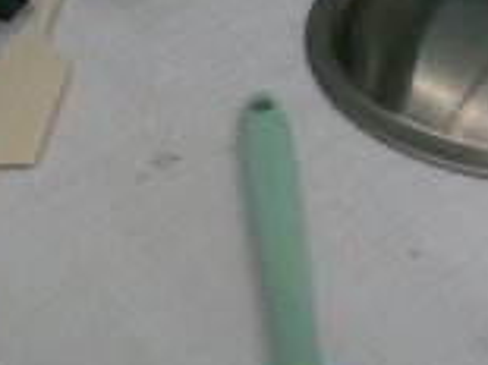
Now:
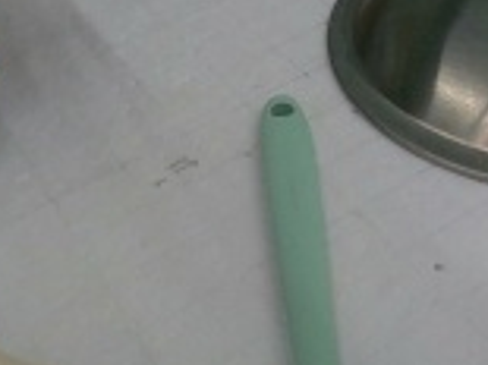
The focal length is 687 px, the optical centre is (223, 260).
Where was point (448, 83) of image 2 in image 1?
[422, 78]
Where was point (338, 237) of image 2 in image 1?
[316, 227]
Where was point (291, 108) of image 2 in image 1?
[270, 104]
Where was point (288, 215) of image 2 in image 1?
[267, 207]
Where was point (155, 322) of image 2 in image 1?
[139, 312]
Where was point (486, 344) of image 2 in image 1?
[459, 326]
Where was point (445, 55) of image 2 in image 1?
[422, 51]
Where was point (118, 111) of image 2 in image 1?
[102, 110]
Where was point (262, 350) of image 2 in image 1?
[243, 337]
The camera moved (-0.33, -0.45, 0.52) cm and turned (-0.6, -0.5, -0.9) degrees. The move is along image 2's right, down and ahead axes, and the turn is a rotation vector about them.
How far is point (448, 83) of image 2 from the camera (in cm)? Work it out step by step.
Match in image 1: (422, 78)
Lens distortion: small
Without the rotation = (422, 78) rotated by (0.6, 0.5, 0.9) degrees = (432, 73)
Shift in x = 432 - 448 = -16 px
Pixels from centre = 432 - 223 = 209 px
Depth = (focal length * move right - pixels from centre * move ahead) / shift = (687 * (-0.33) - 209 * 0.52) / (-16) = (-226.71 - 108.68) / (-16) = -335.39 / (-16) = 21.0 cm
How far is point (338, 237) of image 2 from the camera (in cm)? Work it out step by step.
Match in image 1: (316, 227)
Lens distortion: small
Without the rotation = (316, 227) rotated by (0.6, 0.5, 0.9) degrees = (323, 221)
Shift in y = 221 - 237 = -16 px
Pixels from centre = 221 - 260 = -39 px
Depth = (focal length * move down - pixels from centre * move ahead) / shift = (687 * (-0.45) - (-39) * 0.52) / (-16) = (-309.15 - (-20.28)) / (-16) = -288.87 / (-16) = 18.1 cm
